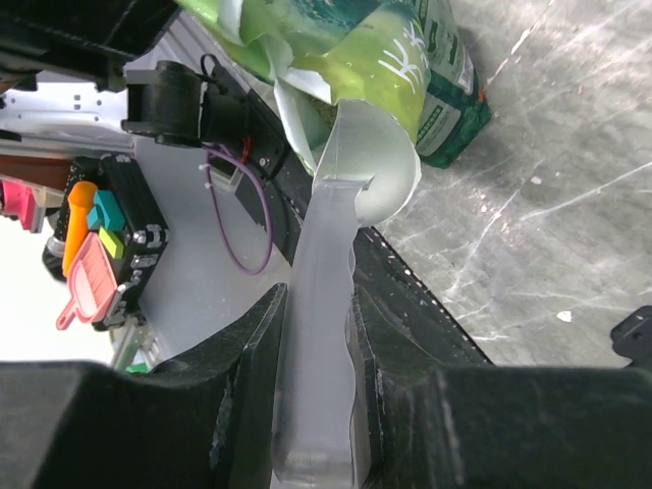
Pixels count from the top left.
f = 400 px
Query: Which is further into the scene, point (555, 327) or point (262, 349)?
Result: point (555, 327)
Query: Depth-wise, how much farther is point (109, 205) than point (507, 131)? Give it in centimetres.
Result: ~35.2cm
Query: How far off is point (87, 34) from whoever took this picture? Give it in centimetres.
Result: ~21.5cm
Query: How far is it from point (507, 131) over to point (109, 205)? Give it in centimetres.
Result: ~63.2cm
Query: As seen in the photo, which lies farther from the camera: point (386, 344) or point (31, 216)?
Result: point (31, 216)
Query: Distance from point (386, 344) to point (262, 349)? Give it in centimetres.
Result: ~2.8cm
